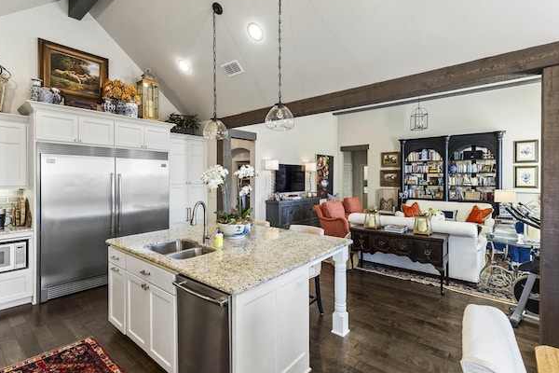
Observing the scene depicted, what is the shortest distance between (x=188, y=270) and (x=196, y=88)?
3.92m

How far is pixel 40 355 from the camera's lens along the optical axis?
2.51 m

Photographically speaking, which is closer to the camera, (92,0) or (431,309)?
(431,309)

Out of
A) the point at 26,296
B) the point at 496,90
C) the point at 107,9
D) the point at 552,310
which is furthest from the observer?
the point at 496,90

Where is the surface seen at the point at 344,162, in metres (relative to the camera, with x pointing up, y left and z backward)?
(0.83, -2.27, -10.04)

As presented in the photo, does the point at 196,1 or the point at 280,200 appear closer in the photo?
the point at 196,1

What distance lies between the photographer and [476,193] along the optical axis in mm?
7043

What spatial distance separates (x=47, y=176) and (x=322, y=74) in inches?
145

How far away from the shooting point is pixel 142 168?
14.5ft

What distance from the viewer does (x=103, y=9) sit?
4367 millimetres

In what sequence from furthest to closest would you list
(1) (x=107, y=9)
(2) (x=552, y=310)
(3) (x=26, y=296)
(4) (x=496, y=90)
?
(4) (x=496, y=90) → (1) (x=107, y=9) → (3) (x=26, y=296) → (2) (x=552, y=310)

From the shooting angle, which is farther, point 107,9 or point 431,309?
point 107,9

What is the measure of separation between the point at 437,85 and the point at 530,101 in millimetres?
5267

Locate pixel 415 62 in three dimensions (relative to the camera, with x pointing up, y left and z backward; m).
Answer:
(1.35, -1.49, -3.12)

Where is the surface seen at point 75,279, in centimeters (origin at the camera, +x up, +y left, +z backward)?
(-123, 269, -388)

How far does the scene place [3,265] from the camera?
11.1ft

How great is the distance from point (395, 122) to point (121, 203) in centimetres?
735

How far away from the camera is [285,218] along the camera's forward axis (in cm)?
713

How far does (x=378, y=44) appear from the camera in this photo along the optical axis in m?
3.11

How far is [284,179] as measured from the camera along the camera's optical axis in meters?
7.54

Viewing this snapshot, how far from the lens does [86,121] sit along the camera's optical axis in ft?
12.7

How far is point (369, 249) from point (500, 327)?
11.1 feet

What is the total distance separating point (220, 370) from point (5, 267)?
3246 millimetres
